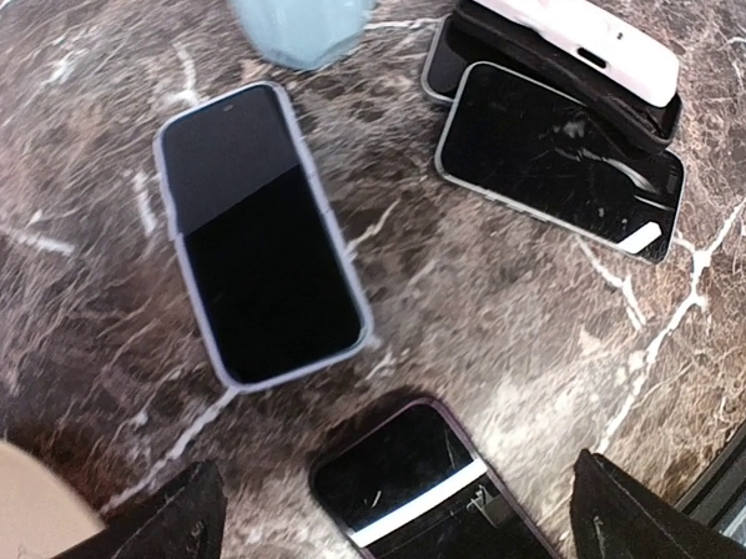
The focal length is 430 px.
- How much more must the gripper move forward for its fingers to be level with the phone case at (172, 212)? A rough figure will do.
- Roughly 5 in ahead of the tips.
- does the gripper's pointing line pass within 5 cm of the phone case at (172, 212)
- Nope
